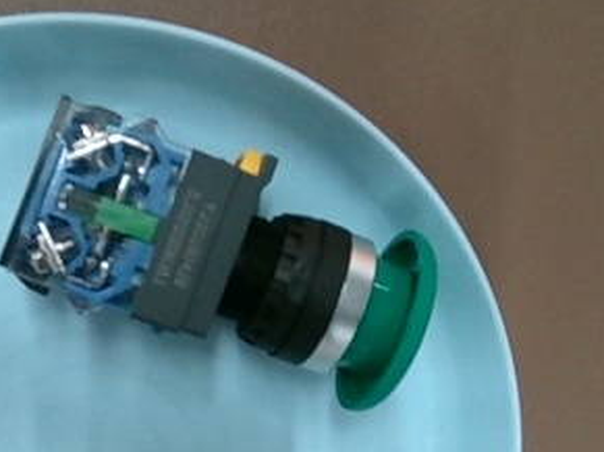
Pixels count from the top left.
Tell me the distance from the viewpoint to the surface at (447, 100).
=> It's roughly 7.5 in from the lens.
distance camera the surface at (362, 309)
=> About 6.0 in from the camera.
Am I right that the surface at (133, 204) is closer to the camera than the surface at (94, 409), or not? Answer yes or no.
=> Yes
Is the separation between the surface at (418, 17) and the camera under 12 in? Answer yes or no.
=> Yes
